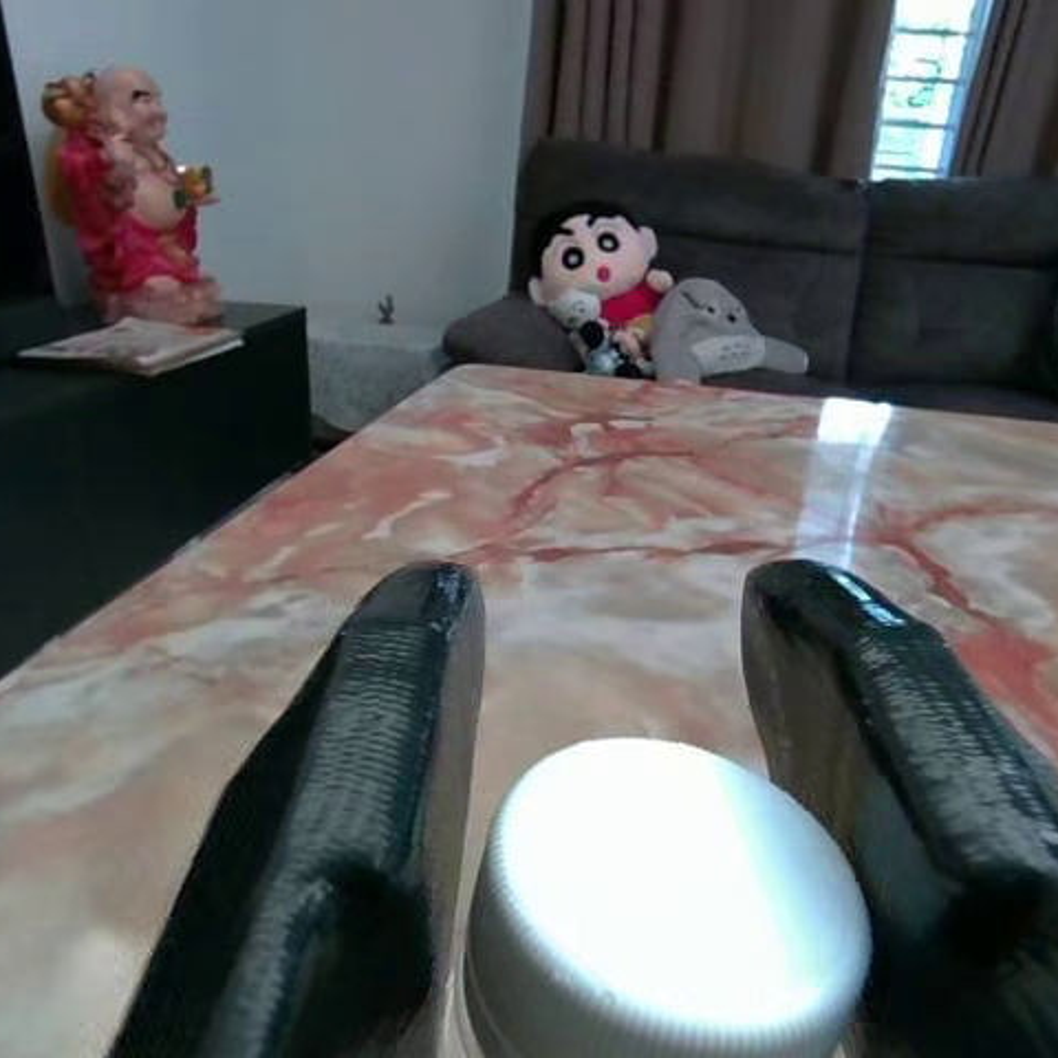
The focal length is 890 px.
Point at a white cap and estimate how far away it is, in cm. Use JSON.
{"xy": [666, 909], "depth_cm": 6.2}
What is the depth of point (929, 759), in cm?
6.1
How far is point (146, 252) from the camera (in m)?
1.461
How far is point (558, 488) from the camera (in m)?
0.520
